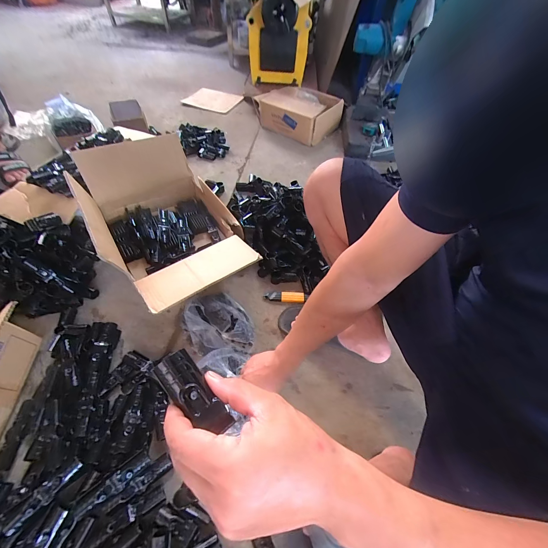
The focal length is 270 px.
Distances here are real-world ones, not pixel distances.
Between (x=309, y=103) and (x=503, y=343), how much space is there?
132.9cm

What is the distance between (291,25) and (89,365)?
1764 mm

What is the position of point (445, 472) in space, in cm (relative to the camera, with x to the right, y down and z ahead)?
(21.0, 24.3, 32.8)

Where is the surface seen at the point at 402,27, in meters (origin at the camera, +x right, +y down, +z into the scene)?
(0.583, -1.114, 1.210)

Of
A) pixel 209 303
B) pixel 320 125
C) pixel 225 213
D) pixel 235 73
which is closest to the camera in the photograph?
pixel 209 303

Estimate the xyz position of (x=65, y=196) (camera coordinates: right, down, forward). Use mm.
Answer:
(-690, -257, 883)

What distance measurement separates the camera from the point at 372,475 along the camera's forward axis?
7.58 inches

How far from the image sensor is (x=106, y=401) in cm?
62.4

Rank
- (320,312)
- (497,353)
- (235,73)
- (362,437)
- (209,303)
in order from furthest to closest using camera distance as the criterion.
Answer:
(235,73)
(209,303)
(362,437)
(320,312)
(497,353)

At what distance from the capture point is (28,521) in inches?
19.07

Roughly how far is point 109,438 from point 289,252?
2.076ft

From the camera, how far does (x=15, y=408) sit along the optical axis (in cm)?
62.2

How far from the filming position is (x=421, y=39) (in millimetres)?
1303

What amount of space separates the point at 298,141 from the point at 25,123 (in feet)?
5.063

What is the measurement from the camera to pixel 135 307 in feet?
2.561

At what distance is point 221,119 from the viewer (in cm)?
153.6

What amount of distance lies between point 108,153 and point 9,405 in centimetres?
68.6

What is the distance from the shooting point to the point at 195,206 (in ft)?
3.036

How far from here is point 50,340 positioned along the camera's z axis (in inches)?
27.76

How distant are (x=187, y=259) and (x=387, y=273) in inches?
21.11

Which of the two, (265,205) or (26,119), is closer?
(265,205)

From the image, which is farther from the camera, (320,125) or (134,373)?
(320,125)

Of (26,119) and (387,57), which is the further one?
(26,119)
